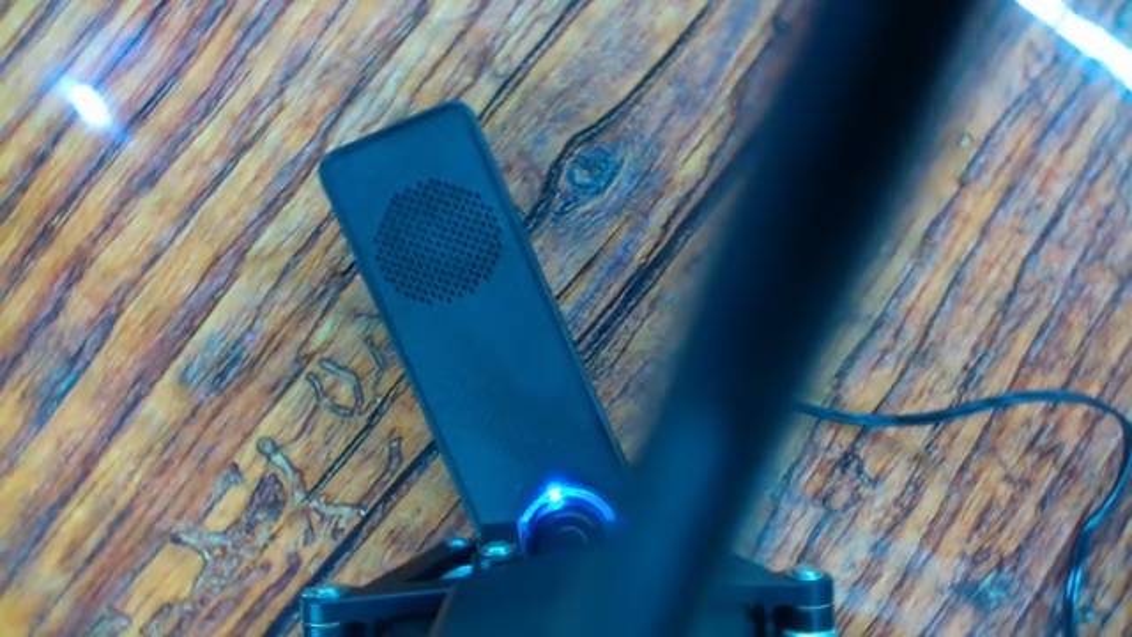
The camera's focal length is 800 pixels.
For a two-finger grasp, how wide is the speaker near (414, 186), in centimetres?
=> Best guess: 5.7 cm.
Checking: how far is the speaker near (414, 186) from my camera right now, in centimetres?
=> 27.9 cm.
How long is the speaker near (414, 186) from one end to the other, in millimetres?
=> 138 mm or so.
